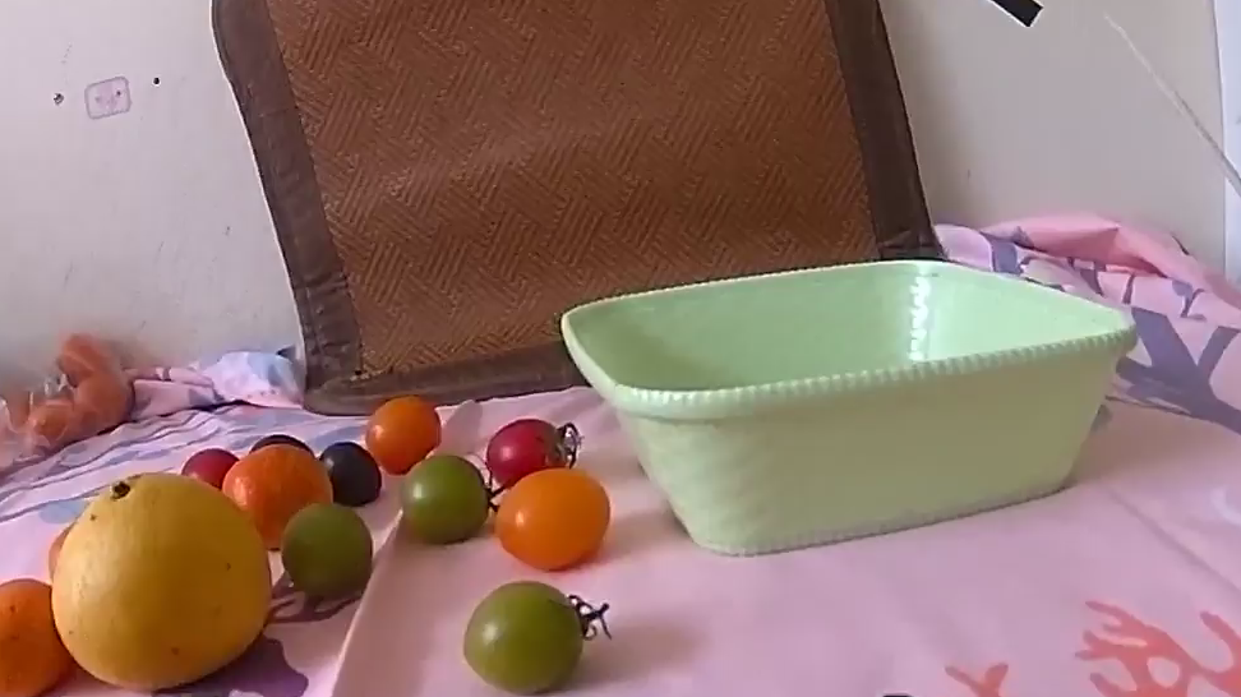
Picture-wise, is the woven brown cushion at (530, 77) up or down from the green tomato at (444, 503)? Up.
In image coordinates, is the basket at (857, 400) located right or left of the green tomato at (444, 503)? Right.
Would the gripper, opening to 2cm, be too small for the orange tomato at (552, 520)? Yep.
